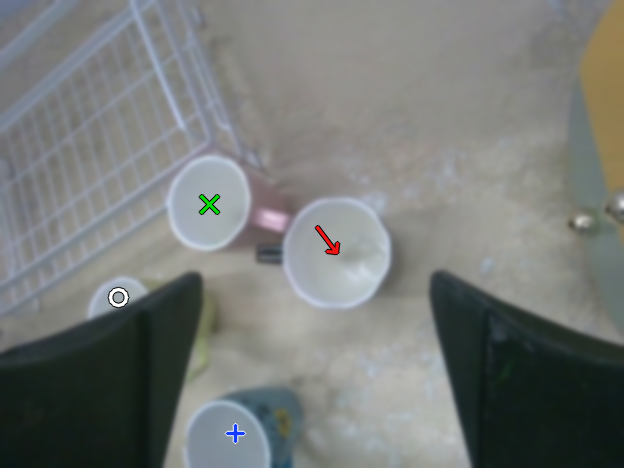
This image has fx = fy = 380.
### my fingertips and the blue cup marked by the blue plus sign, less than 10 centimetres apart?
no

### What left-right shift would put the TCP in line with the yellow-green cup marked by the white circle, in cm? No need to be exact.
Best guess: 19 centimetres to the left.

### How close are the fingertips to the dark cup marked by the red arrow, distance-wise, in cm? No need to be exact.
Close to 25 centimetres.

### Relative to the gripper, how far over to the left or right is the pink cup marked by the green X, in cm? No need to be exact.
About 11 centimetres to the left, I think.

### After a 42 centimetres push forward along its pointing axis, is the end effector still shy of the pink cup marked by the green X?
no

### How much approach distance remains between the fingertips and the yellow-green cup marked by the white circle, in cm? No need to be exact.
11 centimetres.

